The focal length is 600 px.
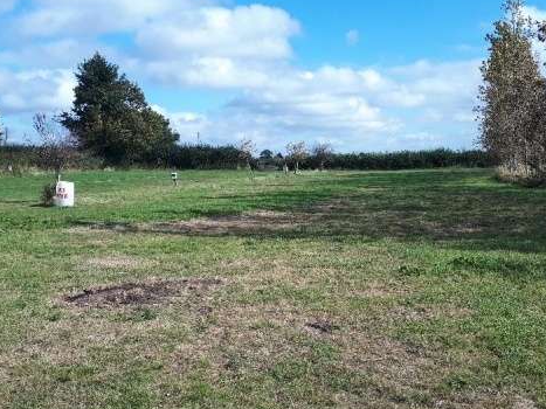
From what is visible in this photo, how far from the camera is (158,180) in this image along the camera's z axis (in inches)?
1470

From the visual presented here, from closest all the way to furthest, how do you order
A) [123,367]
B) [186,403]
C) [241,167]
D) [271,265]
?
1. [186,403]
2. [123,367]
3. [271,265]
4. [241,167]

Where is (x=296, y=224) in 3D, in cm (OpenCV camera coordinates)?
(53, 46, 1343)

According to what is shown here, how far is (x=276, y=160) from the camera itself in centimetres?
6835

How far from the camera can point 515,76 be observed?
99.6 feet

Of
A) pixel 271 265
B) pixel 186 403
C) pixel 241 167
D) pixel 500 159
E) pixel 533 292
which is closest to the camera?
pixel 186 403

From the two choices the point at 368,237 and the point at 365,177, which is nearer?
the point at 368,237

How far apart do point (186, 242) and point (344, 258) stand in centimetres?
335

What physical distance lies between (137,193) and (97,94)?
4768 cm

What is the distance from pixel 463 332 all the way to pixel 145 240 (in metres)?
7.36

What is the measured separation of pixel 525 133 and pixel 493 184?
289cm

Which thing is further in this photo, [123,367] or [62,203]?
[62,203]

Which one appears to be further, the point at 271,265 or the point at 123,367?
the point at 271,265

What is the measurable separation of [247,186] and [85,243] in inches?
776

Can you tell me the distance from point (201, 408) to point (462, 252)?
6.26 metres

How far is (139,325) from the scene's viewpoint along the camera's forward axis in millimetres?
5763

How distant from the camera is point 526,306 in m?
5.93

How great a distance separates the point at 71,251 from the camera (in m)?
10.0

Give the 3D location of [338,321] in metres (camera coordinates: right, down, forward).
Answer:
(0.63, 1.12, 5.69)

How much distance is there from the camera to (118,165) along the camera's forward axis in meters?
65.7

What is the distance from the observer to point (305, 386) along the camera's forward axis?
4.16 m

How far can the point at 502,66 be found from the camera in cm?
3402

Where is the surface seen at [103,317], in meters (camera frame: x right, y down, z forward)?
(-1.70, 1.13, 6.09)
